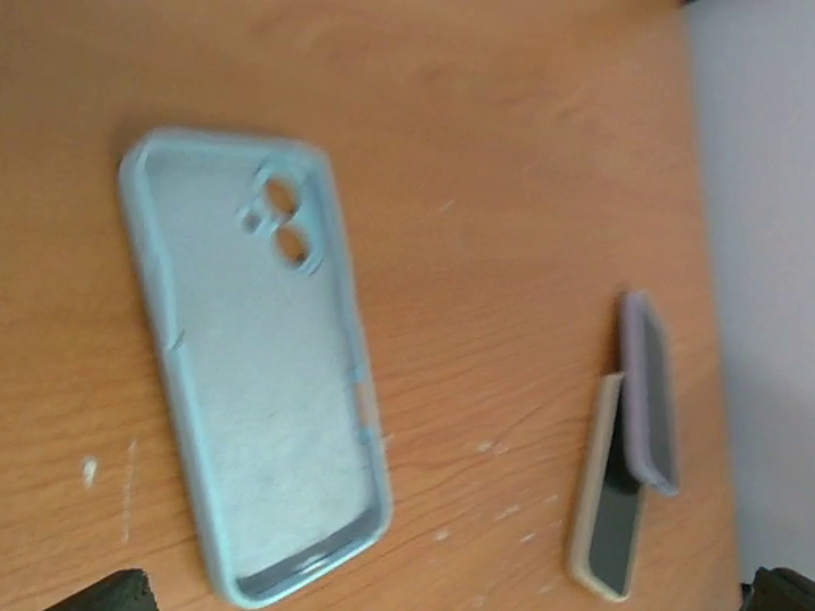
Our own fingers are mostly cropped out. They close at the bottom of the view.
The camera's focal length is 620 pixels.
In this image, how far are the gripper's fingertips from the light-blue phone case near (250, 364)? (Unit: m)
The gap is 0.141 m.
